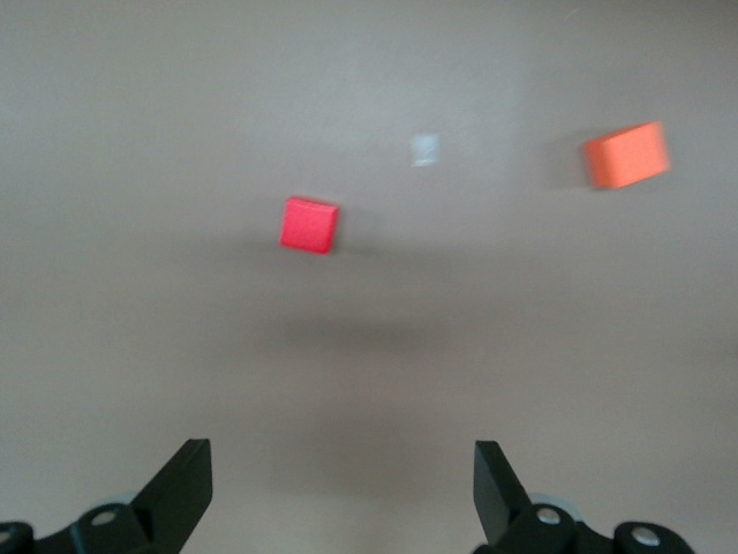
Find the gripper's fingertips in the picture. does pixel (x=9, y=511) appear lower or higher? lower
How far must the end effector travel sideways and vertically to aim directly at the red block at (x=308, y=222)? left 5.4 cm; up 9.7 cm
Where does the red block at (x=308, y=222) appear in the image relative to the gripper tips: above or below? above
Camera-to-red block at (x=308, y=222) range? around 44.5 cm
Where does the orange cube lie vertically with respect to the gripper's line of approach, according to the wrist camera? up 15.9 cm
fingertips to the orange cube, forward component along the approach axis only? around 27.8 cm
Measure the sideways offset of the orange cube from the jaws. right 25.4 cm
